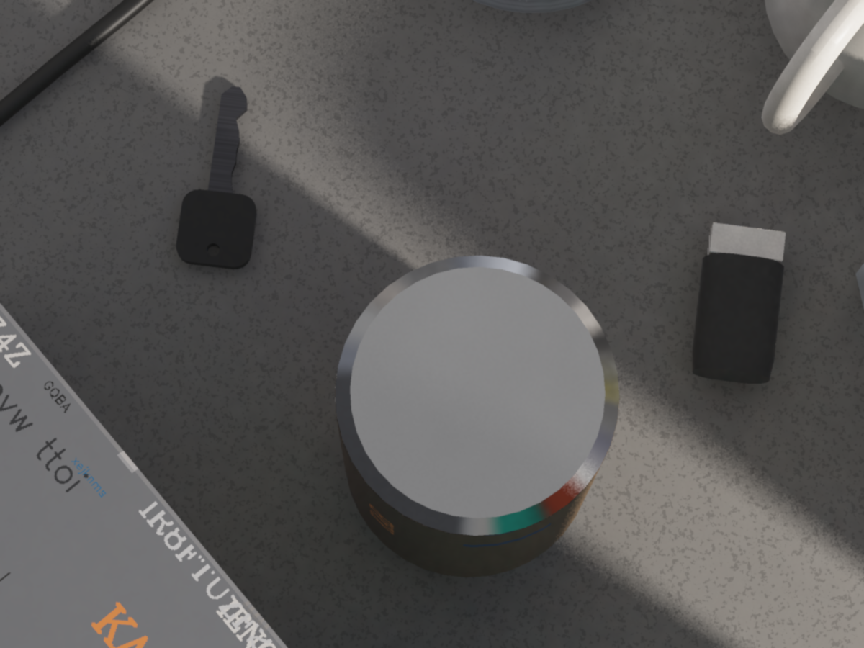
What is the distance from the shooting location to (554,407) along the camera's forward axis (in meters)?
0.660

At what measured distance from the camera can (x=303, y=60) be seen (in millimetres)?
793

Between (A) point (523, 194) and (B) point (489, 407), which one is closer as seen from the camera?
(B) point (489, 407)

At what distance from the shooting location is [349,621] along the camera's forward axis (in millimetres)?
758

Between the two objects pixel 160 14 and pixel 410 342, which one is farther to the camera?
pixel 160 14

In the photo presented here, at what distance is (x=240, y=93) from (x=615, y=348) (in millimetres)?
139

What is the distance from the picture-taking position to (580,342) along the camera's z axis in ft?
2.178

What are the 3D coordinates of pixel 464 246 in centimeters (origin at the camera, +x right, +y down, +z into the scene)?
(1.0, -2.4, 78.2)

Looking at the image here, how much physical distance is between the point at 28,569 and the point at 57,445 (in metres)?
0.023

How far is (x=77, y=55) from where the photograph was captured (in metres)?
0.788

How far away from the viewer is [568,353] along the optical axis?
2.176 ft

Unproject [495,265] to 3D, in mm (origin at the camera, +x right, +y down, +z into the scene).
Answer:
(16, -15, 669)

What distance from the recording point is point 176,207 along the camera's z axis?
2.570 feet

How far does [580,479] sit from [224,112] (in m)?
0.195

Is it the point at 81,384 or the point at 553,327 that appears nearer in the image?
the point at 553,327

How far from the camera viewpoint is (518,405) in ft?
2.166

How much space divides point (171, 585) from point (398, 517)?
20.8 centimetres
